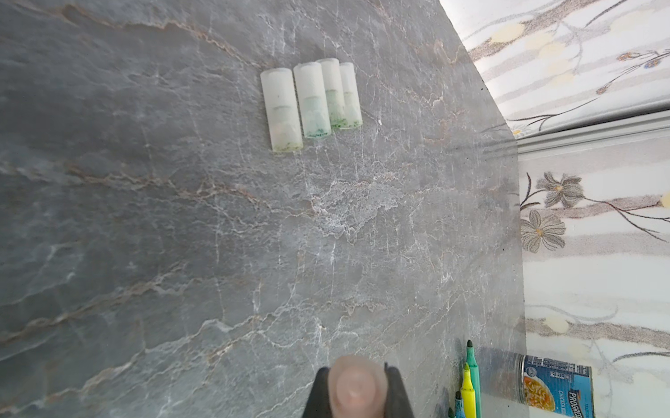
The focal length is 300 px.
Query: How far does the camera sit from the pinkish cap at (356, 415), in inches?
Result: Close to 3.0 in.
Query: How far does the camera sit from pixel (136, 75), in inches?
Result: Close to 4.5 in.
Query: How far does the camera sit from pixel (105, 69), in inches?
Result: Close to 4.2 in.
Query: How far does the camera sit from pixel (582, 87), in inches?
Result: Close to 21.6 in.
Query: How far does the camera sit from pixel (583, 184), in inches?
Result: Close to 26.0 in.
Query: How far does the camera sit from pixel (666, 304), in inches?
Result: Close to 21.2 in.
